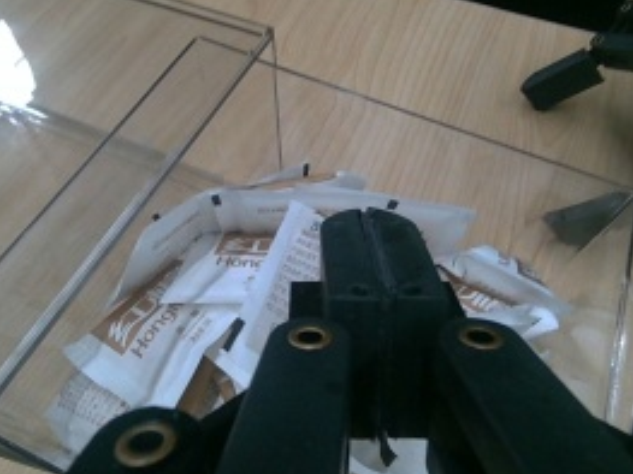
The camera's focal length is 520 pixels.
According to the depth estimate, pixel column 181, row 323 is 18.1 cm from the camera.
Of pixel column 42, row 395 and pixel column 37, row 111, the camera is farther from pixel column 37, row 111.
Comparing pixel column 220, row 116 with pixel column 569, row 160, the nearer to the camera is pixel column 220, row 116.
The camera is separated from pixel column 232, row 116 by 18.0 cm.
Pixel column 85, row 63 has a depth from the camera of 25.3 cm.
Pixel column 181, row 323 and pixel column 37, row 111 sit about 20.3 cm from each other.
